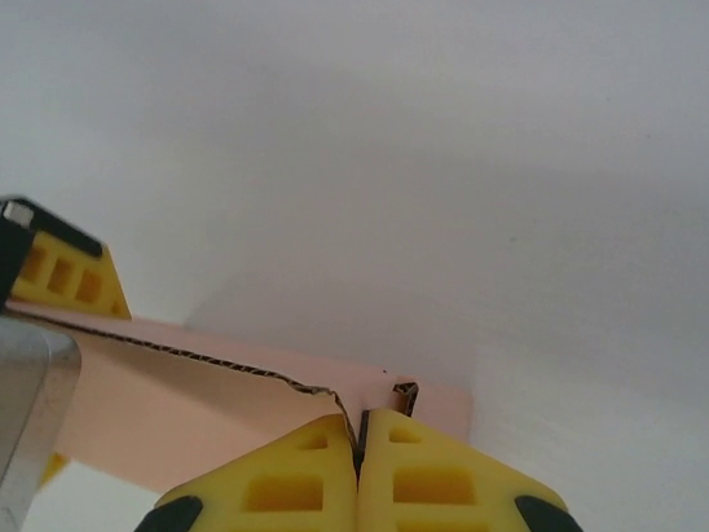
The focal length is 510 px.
Q1. Can you tell how far point x=349, y=165 is from the camera, in cm? Number only.
A1. 24.8

Q2. Is it more than 19 centimetres from the camera to point x=353, y=39? Answer yes or no.
A2. yes

Q3. Point x=261, y=338 — depth, in cm? Number only.
A3. 24.0

Q4. Not the pixel distance, the real one: how far is point x=261, y=338 from point x=364, y=105, in cm? Number only.
A4. 12.6

Q5. Guess how far point x=168, y=291 is from the lens. Measure in cm. Number only.
A5. 26.6

Q6. Camera-to-point x=293, y=206 range, in cm? Number only.
A6. 25.3

Q7. depth of point x=638, y=13
Measure in cm. Number only.
A7. 21.8

